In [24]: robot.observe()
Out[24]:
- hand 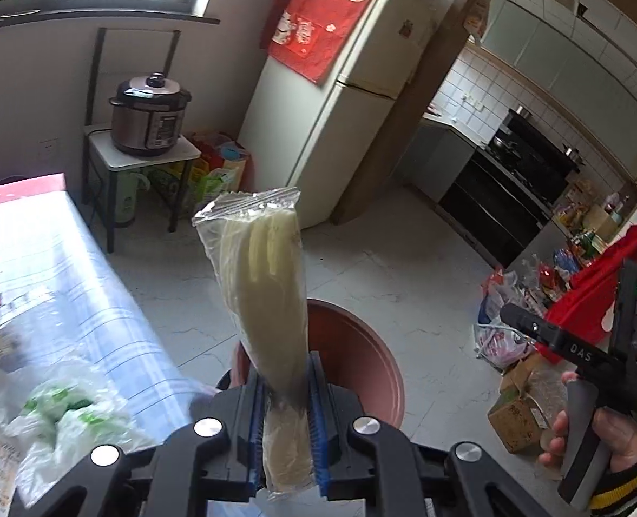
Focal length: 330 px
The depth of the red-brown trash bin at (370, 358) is 0.5 m.
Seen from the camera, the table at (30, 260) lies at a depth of 0.3 m.
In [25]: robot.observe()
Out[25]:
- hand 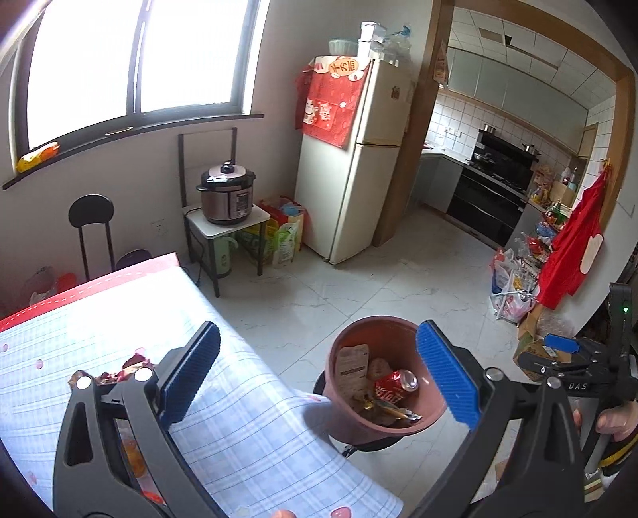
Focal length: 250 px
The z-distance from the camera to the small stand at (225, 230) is 1.1 m.
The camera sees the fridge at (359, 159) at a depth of 1.3 m.
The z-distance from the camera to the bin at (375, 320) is 0.5 m.
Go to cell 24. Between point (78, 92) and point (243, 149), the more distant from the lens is point (243, 149).
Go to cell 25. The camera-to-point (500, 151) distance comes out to 2.3 m.
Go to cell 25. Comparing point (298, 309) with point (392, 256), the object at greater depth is point (392, 256).
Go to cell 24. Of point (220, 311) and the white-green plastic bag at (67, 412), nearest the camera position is the white-green plastic bag at (67, 412).
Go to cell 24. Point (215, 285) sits 1.4 m from the camera.
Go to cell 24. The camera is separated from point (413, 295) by 2.0 m.
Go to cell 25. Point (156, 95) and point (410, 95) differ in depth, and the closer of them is point (156, 95).
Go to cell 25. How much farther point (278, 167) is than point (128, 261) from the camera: 0.6 m.
